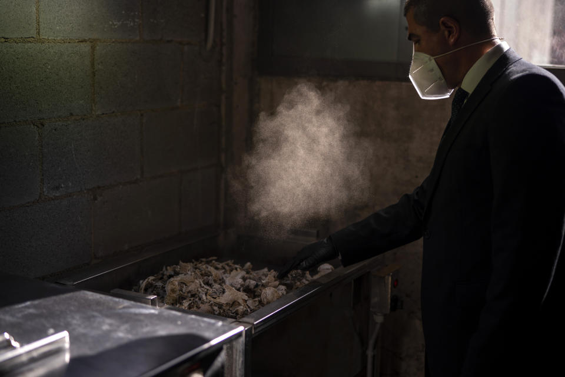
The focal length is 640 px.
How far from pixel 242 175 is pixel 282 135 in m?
0.25

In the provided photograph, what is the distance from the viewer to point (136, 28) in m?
2.20

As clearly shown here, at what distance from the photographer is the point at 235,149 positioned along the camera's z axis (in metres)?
2.70

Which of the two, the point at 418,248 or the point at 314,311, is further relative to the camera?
the point at 418,248

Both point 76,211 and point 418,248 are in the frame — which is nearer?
point 76,211

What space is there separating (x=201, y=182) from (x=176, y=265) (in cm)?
47

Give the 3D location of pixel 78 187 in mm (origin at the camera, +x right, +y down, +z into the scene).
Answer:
(-648, -5, 2031)

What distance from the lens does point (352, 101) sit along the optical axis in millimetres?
2473

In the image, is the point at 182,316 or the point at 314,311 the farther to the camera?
the point at 314,311

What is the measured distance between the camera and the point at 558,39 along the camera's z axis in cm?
218

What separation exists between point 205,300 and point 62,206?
54 cm

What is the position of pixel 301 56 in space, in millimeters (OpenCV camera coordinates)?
(75, -533, 2576)

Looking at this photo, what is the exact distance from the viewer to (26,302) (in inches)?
51.8

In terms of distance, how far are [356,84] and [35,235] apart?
1286mm

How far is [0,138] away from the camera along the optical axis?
5.80 ft

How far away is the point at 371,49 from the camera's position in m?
2.46

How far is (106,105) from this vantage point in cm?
211

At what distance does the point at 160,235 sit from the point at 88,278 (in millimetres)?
557

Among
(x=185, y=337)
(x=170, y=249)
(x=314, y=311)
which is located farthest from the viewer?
(x=170, y=249)

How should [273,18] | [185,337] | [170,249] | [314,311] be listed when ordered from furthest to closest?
1. [273,18]
2. [170,249]
3. [314,311]
4. [185,337]

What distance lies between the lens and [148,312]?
1.27 meters

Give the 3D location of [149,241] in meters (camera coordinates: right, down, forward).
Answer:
(-0.49, 0.19, 2.35)

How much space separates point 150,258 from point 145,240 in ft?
0.71
